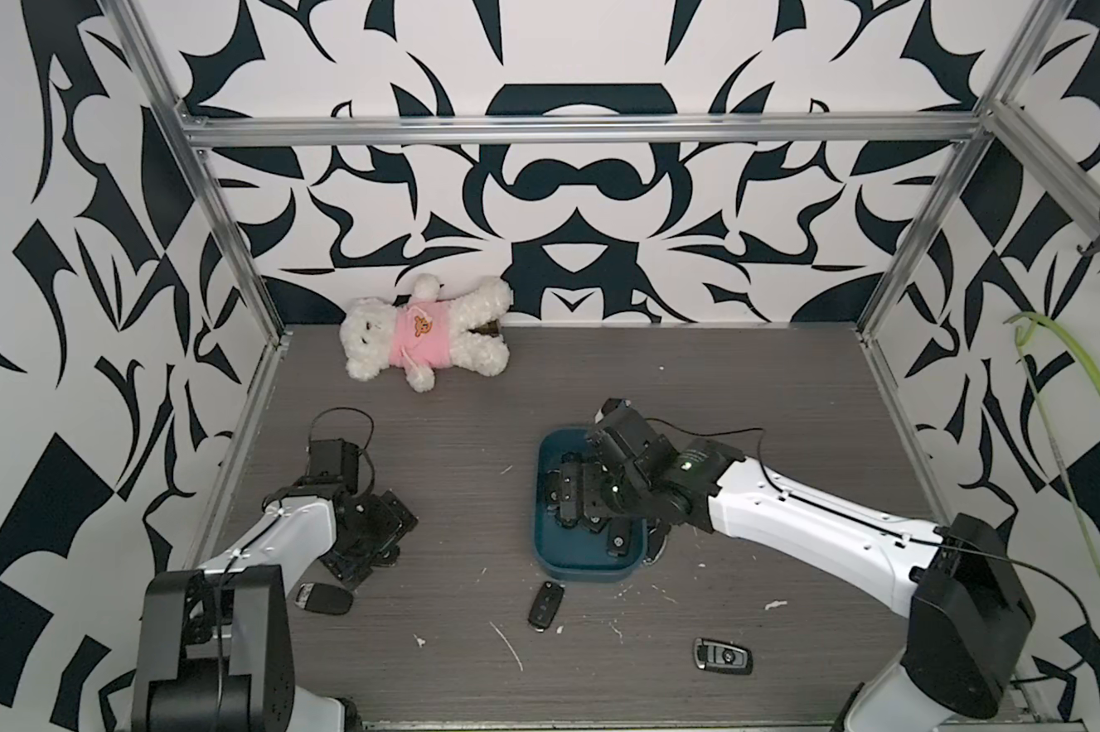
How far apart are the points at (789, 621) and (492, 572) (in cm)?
42.3
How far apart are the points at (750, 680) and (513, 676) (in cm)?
31.2
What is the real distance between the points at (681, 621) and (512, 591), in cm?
24.0
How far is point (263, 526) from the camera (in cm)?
57.6
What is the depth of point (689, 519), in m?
0.60
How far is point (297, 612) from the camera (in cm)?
87.7
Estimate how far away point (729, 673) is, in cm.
83.0
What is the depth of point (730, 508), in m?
0.56
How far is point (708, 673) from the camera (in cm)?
83.1
